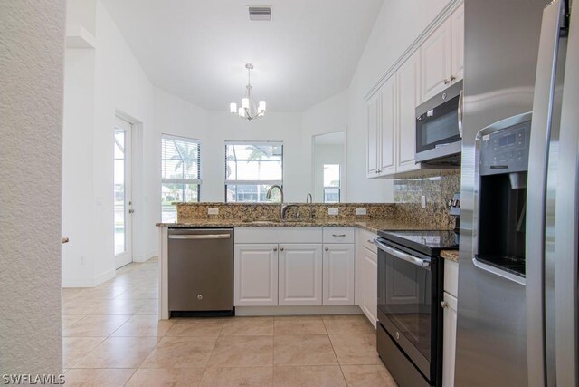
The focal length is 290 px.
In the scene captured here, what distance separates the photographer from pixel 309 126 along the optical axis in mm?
6590

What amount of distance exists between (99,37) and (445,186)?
4.50m

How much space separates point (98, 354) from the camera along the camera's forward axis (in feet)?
7.09

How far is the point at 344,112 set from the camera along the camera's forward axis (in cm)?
560

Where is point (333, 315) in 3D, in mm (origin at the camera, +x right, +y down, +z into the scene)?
(427, 1188, 2865)

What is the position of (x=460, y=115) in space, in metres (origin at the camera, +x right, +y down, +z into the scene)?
(0.87, -0.40, 1.51)

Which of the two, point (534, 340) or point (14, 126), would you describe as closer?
point (14, 126)

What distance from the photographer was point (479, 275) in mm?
958

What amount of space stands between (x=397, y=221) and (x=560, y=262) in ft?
7.90

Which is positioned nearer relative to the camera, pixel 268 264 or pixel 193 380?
pixel 193 380

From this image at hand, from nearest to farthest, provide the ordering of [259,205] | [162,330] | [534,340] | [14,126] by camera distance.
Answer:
[14,126] < [534,340] < [162,330] < [259,205]

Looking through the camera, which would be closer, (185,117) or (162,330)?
(162,330)

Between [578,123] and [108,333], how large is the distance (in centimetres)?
314

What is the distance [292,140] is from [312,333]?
4.99m

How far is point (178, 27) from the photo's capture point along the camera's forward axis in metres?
4.09

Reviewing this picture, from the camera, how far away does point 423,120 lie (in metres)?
1.96

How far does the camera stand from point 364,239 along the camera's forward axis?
2617 mm

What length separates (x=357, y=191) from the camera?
480 cm

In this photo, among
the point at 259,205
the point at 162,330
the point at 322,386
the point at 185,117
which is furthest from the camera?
the point at 185,117

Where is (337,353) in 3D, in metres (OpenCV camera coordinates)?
(0.36, 1.18, 2.18)

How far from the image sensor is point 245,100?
4734mm

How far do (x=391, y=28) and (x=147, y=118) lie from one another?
4.26 meters

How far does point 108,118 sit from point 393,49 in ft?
12.5
